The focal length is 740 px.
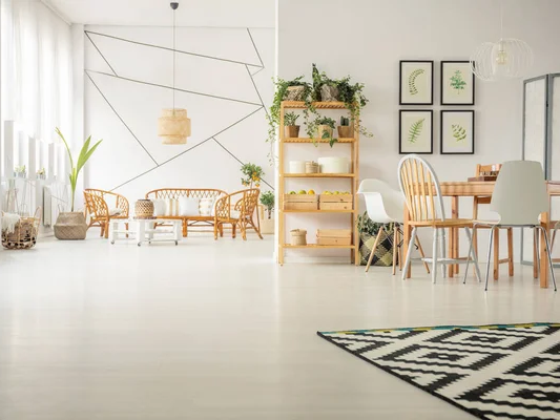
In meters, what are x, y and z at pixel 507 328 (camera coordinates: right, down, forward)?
(0.94, 0.49, 3.03)

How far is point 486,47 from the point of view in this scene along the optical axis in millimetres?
6620

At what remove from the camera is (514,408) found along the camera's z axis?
5.97 ft

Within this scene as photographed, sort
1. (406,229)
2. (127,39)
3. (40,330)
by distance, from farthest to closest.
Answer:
(127,39) → (406,229) → (40,330)

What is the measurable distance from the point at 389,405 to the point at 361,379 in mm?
276

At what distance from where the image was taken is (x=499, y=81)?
21.9ft

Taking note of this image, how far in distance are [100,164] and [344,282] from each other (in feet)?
27.5

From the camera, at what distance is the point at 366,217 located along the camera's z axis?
21.0 feet

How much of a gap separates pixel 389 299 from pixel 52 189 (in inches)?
326

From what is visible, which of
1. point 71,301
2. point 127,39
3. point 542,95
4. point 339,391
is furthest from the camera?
point 127,39

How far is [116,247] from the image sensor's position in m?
8.70

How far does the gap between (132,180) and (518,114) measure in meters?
7.40

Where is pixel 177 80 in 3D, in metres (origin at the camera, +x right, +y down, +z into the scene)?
(-1.74, -2.20, 12.50)

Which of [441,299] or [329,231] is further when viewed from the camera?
[329,231]

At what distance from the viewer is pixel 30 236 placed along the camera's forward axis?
8280 millimetres

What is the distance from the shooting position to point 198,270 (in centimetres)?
575

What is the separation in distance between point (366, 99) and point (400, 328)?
3.84m

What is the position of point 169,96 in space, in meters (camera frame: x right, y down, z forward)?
(-1.87, -1.93, 12.50)

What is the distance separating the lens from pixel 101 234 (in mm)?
11068

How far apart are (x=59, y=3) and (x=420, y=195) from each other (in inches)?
306

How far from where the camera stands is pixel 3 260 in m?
6.58

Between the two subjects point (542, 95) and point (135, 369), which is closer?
point (135, 369)
